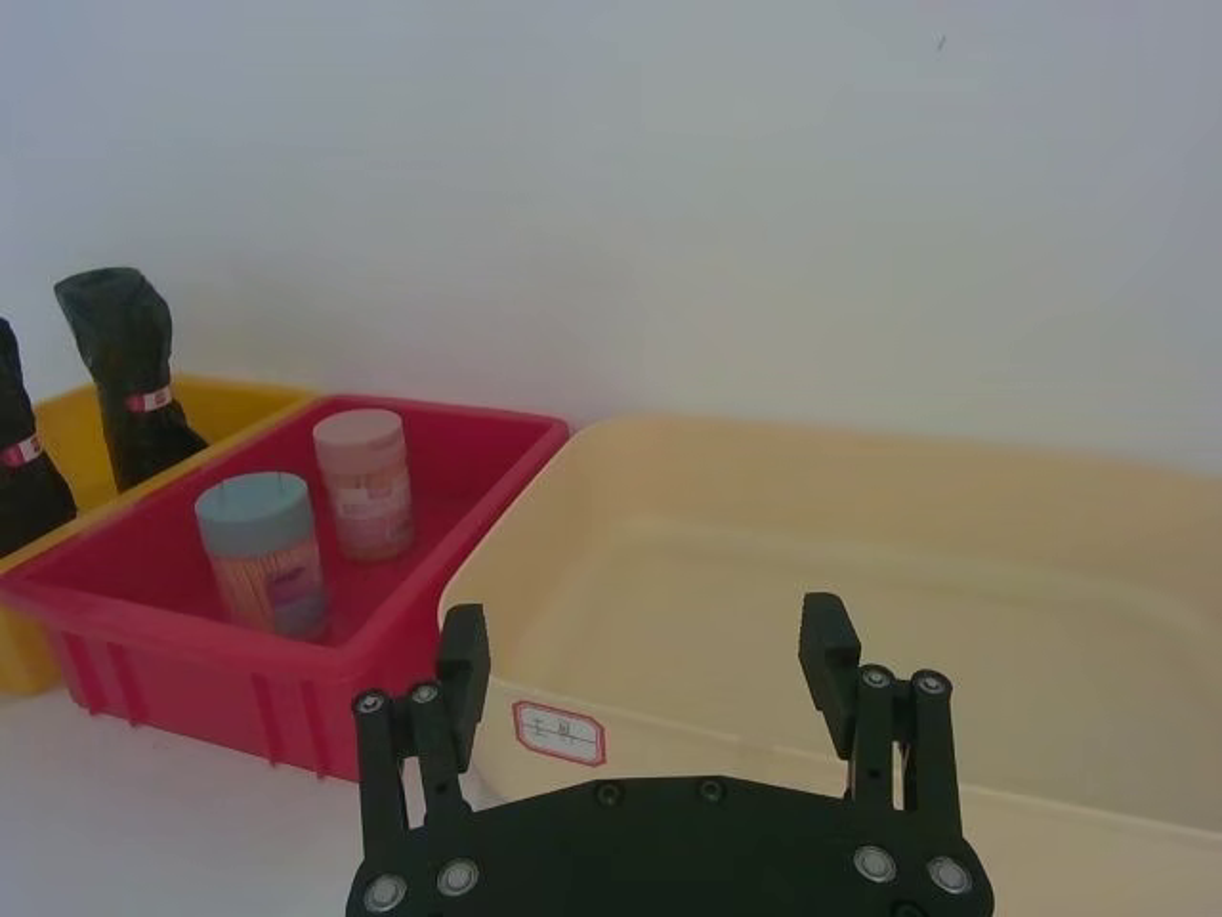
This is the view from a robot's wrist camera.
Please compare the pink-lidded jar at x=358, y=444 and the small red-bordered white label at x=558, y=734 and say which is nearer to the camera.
small red-bordered white label
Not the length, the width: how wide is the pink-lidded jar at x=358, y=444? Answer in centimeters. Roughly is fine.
4
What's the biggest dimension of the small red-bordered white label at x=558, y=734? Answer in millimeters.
32
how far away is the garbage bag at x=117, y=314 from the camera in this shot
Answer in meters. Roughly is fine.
0.41
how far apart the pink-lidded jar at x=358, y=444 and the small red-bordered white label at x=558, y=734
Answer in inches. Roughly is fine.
9
